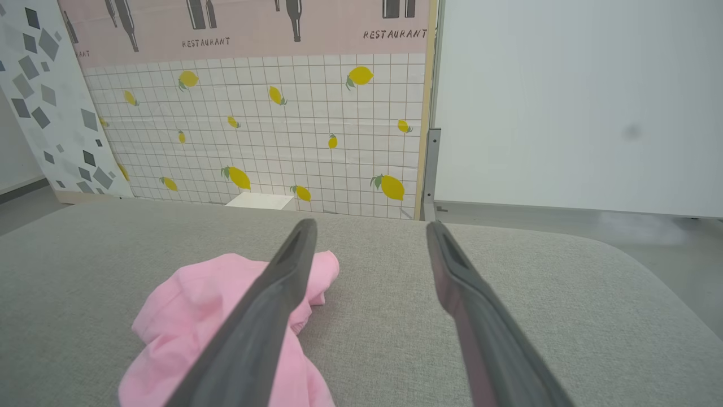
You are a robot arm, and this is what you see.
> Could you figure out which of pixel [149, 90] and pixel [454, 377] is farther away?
pixel [149, 90]
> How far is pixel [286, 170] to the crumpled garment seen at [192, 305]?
81.7 cm
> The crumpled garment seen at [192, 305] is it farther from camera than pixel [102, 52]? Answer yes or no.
no
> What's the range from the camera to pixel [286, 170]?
100.9 cm
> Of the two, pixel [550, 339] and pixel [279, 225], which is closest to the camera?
pixel [550, 339]
